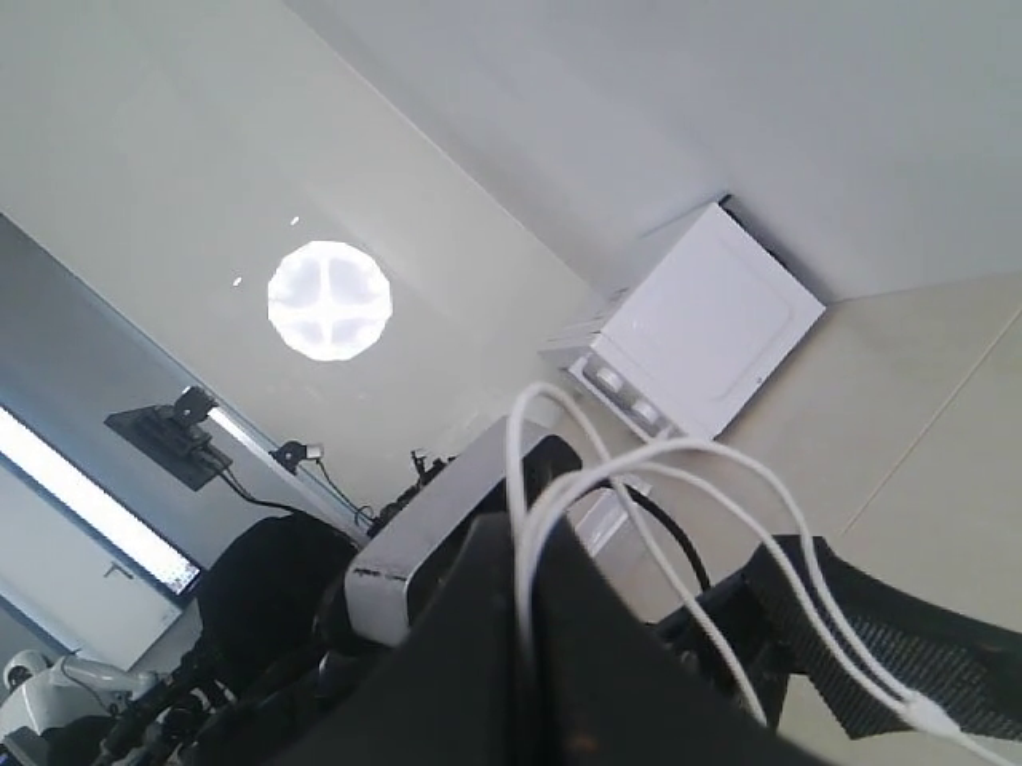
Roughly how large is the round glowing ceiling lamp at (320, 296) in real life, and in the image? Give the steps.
Real size ≈ 33.2 cm
Edges: (275, 271), (382, 331)
Apparent size = √((382 - 275)² + (331 - 271)²) = 123 px
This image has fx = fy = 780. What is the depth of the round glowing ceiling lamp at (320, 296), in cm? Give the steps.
Distance = focal length × real size / apparent size = 780 × 33.2 / 123 = 210.5 cm
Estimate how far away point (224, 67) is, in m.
2.109
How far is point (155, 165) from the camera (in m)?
2.108
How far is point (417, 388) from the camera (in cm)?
222.3
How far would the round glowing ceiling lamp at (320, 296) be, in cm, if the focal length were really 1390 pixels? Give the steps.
Distance = focal length × real size / apparent size = 1390 × 33.2 / 123 = 375.2 cm
